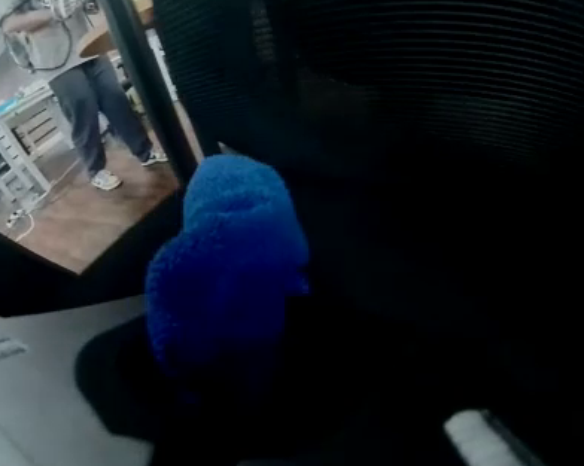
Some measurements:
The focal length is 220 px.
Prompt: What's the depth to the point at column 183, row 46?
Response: Approximately 3.6 in

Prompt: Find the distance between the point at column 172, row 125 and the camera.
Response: Approximately 11.3 in

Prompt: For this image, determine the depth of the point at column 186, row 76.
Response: Approximately 4.3 in

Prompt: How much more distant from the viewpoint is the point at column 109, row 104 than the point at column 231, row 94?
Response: Approximately 25.8 in

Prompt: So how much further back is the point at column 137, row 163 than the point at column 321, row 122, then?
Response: Approximately 43.8 in

